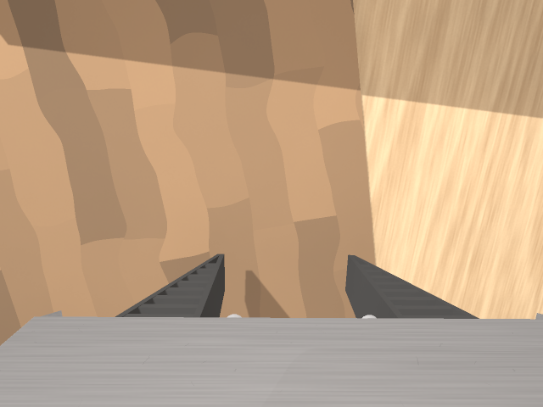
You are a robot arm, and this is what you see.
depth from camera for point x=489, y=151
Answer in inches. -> 6.1 inches
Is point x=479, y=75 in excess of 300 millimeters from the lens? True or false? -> false
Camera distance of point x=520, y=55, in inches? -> 5.8 inches
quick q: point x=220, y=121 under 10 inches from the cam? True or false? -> true
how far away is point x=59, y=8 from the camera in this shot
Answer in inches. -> 5.4 inches
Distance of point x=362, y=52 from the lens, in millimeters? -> 145 millimeters
